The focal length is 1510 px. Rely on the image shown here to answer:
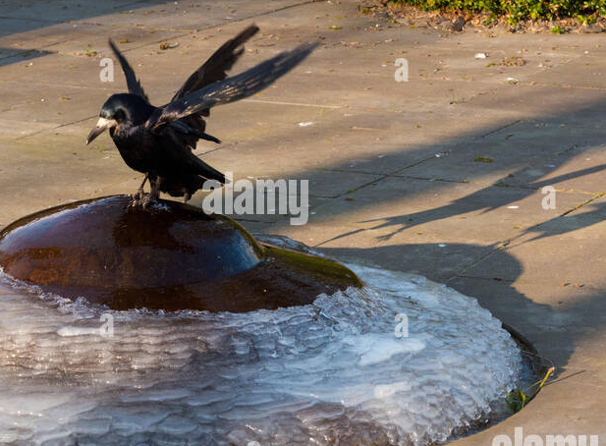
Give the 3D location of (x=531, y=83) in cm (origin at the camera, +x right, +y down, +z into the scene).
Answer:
(195, -118, 1294)

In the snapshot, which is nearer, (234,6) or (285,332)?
(285,332)

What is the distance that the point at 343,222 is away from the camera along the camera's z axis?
30.3 ft

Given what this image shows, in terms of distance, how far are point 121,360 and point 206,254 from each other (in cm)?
75

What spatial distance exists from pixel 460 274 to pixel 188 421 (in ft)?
9.10

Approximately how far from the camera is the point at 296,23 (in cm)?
1554

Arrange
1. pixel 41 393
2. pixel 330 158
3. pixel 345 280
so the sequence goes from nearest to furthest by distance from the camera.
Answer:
pixel 41 393, pixel 345 280, pixel 330 158

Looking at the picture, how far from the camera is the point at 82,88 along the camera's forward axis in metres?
12.8

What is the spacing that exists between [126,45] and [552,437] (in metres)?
9.31

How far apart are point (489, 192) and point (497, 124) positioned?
1.86 m

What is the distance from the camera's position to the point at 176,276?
21.6 ft

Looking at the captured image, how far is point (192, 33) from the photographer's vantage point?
15118 millimetres

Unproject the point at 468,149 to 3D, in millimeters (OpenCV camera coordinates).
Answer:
(1186, -526, 10895)

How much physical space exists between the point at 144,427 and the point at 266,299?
3.30ft

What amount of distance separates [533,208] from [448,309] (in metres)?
2.39

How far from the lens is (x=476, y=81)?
13104mm

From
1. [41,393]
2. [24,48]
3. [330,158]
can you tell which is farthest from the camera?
[24,48]

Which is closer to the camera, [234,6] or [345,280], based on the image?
[345,280]

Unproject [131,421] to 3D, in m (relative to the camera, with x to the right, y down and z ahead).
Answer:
(-0.67, 0.78, 5.85)

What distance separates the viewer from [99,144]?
36.4ft

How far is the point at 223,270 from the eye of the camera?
669 centimetres

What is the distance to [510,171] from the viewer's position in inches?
406

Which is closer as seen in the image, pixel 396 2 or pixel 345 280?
pixel 345 280
